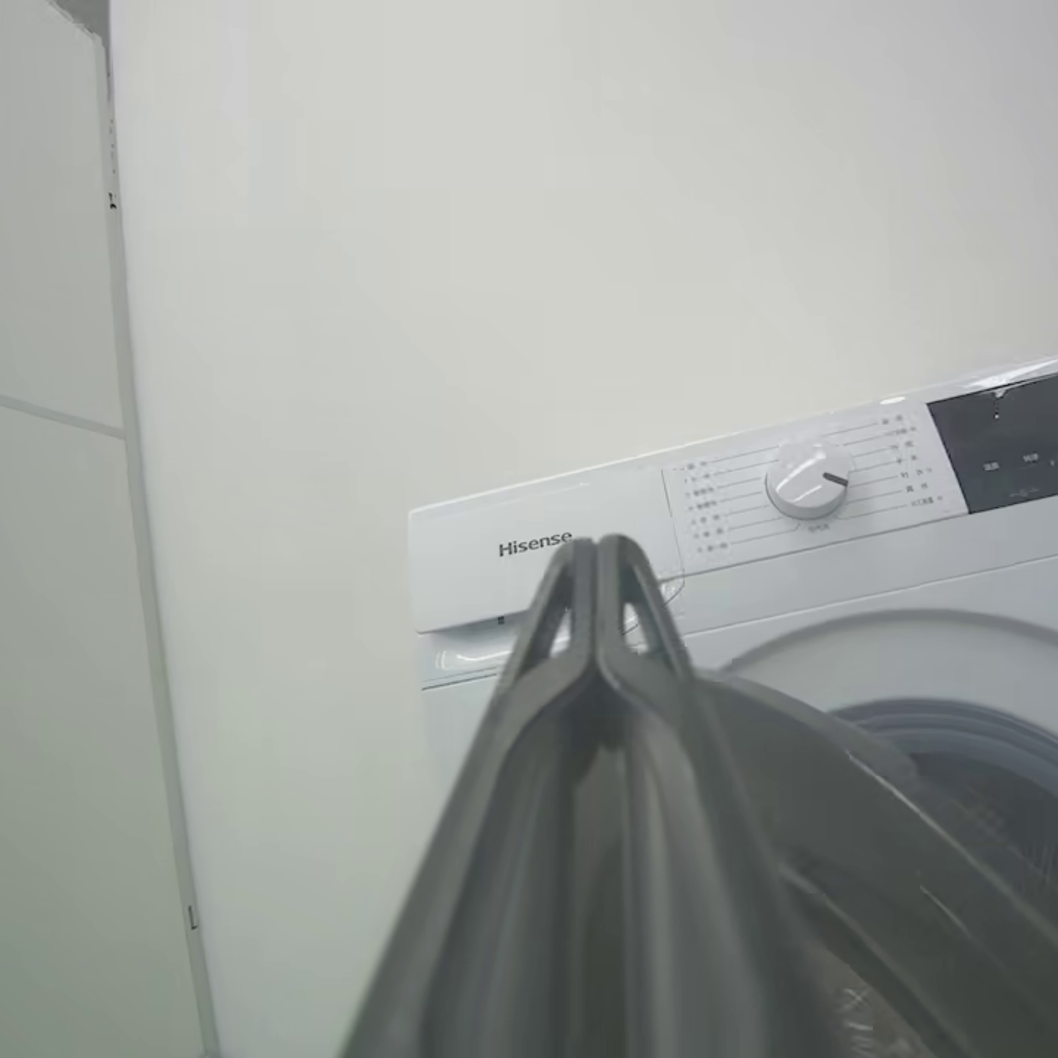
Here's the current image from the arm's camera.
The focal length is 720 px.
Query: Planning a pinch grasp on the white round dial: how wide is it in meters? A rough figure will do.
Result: ~0.05 m
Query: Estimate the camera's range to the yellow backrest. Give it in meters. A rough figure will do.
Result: no yellow backrest visible
